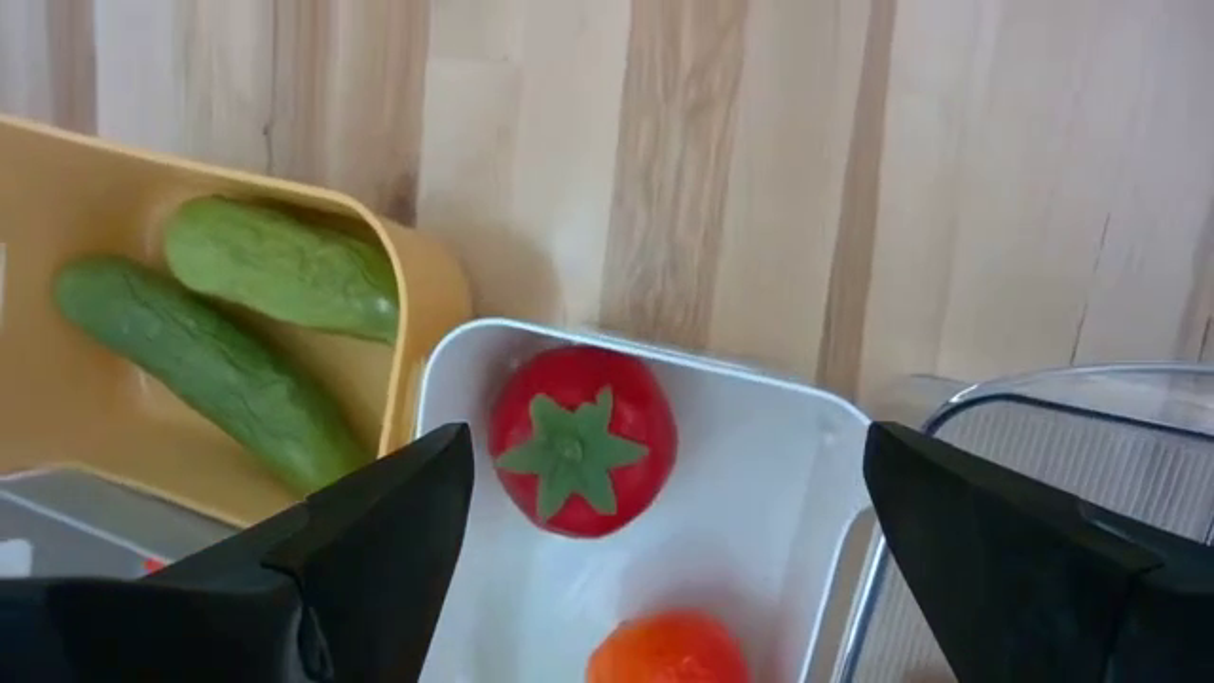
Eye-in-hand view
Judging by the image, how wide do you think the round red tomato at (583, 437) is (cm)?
Maybe 6.1cm.

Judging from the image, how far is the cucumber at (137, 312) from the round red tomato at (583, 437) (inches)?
Somewhere around 8.3in.

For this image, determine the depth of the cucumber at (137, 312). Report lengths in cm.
26.1cm from the camera.

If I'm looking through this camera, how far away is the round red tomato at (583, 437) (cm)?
I'd estimate 19.5cm.

